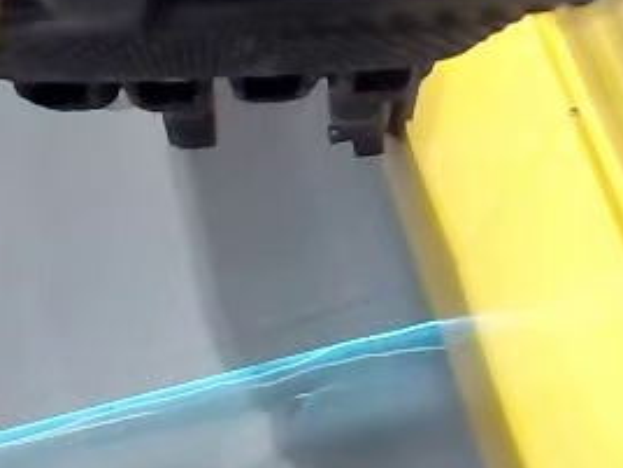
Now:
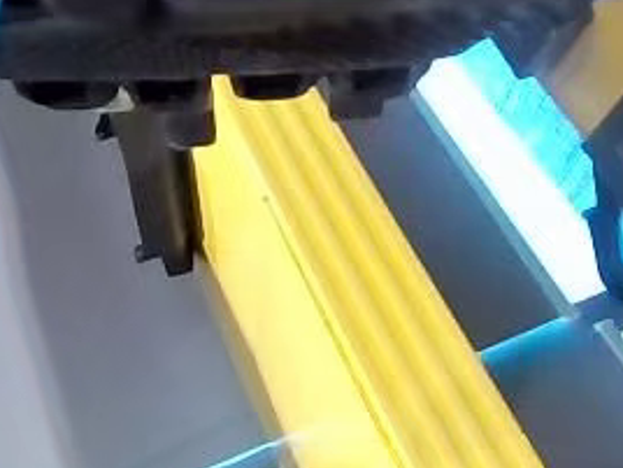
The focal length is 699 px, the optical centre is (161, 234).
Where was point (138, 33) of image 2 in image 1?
on the gripper
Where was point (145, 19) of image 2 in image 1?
on the gripper
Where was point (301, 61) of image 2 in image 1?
on the gripper
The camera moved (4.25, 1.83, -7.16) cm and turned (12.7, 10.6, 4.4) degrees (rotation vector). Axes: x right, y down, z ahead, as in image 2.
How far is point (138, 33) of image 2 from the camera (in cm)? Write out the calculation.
In image 1: it moves with the camera, so can't triangulate
Estimated depth ≈ 6.8 cm
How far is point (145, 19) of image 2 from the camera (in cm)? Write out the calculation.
In image 1: it moves with the camera, so can't triangulate
Estimated depth ≈ 6.5 cm
